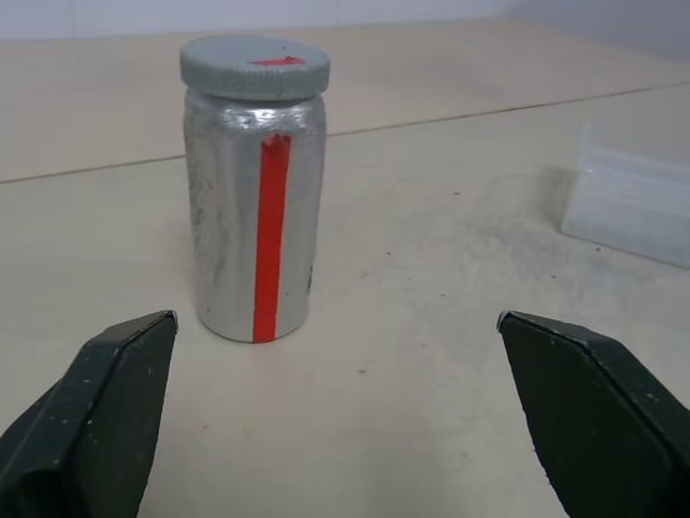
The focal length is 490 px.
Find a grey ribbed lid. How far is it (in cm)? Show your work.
Location: (233, 67)
Endpoints: (181, 64), (328, 71)
Size in pixels = √((328 - 181)² + (71 - 64)²) = 147 px
Actual size ≈ 4.4 cm
Distance from the camera = focal length · actual size / size in pixels = 490 · 4.4 / 147 = 14.7 cm
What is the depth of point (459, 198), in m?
0.287
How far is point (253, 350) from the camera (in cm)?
18.4
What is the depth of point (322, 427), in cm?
15.9
